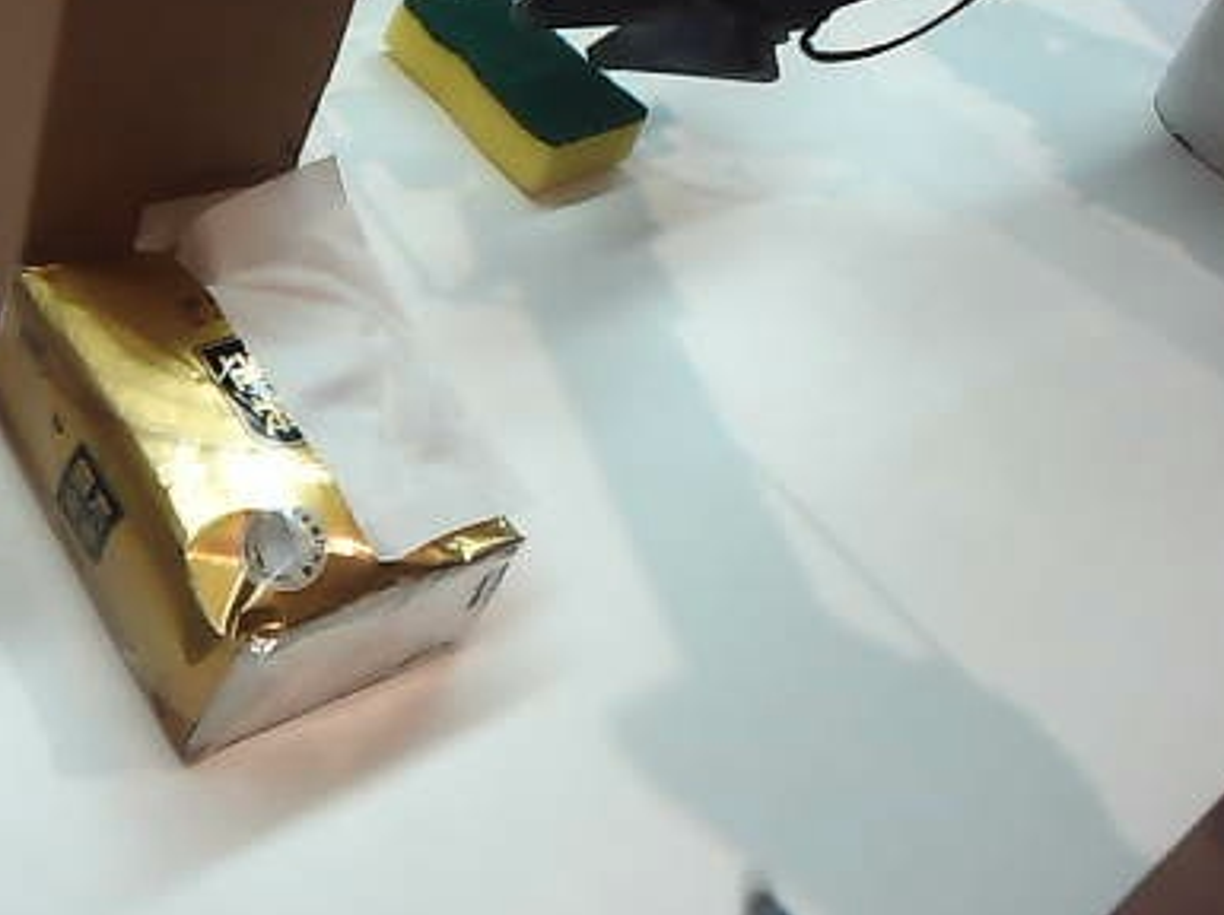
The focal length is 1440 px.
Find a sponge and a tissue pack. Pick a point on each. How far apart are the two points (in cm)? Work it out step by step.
Sponge: pixel (513, 84), depth ≈ 61.9 cm
Tissue pack: pixel (252, 608), depth ≈ 36.0 cm
Gap in the image plane ≈ 19.9 cm
Depth gap = 61.9 − 36.0 = 25.9 cm
Total distance = √(gap in the image plane² + depth gap²) = √(19.9² + 25.9²) = 32.7 cm
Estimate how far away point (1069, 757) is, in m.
0.509
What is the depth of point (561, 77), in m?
0.634
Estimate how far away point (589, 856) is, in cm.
41.3
